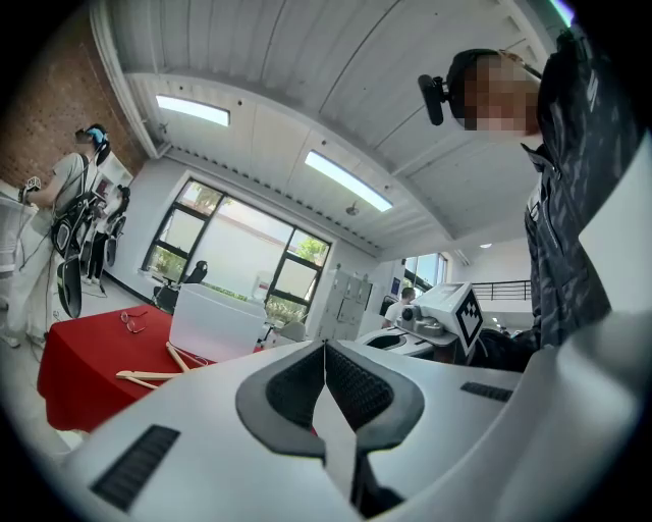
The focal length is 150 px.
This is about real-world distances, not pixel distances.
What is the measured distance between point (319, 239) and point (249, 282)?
1743mm

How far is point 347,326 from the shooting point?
2.793 m

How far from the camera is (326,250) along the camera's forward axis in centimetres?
344.1

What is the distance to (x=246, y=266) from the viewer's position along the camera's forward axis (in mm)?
2758

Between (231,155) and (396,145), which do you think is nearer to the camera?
(396,145)

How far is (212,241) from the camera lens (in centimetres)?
254.5

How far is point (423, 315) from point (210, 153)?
13.108 ft

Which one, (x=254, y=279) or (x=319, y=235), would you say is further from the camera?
(x=319, y=235)

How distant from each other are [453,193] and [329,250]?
2633mm

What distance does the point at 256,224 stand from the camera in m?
2.931

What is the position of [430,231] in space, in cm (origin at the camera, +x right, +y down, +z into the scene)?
(212.2, -61.4, 279.4)

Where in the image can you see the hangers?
(153, 373)

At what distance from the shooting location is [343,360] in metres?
0.089

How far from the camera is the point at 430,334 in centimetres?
15.7

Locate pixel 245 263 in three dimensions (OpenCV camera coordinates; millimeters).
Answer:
(-1603, 38, 2755)

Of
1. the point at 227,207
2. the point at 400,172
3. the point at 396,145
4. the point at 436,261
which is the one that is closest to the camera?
the point at 396,145

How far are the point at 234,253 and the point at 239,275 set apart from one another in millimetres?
447

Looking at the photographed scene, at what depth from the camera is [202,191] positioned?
253.3 centimetres
